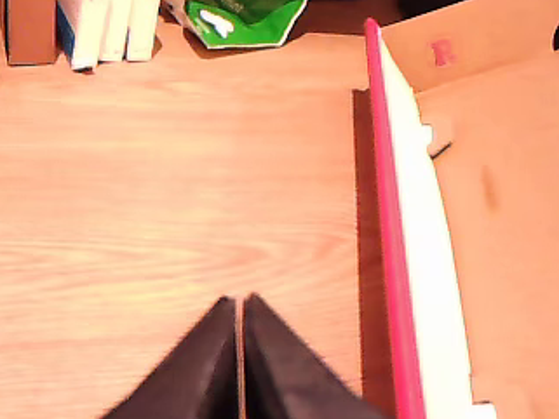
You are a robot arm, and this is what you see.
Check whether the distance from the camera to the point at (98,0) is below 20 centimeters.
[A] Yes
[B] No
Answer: [B] No
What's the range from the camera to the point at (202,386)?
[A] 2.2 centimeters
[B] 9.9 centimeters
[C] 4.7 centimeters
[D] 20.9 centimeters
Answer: [B] 9.9 centimeters
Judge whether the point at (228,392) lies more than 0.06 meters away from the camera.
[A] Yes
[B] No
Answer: [A] Yes
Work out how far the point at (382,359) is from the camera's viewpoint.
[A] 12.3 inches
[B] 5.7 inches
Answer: [A] 12.3 inches
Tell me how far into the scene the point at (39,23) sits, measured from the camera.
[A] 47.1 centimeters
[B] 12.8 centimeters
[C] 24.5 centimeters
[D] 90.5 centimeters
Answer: [A] 47.1 centimeters
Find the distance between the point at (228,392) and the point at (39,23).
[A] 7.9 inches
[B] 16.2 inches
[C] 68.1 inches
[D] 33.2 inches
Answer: [B] 16.2 inches
